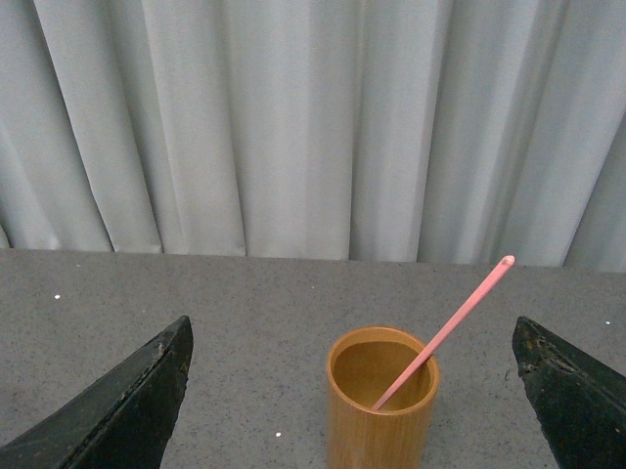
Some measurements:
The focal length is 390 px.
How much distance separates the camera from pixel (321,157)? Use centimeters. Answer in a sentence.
The distance from the camera to pixel (321,157) is 54.8 cm.

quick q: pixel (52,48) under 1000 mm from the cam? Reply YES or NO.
YES

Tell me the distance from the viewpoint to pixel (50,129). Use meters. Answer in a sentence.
From the viewpoint of this photo, pixel (50,129) is 0.543 m away.

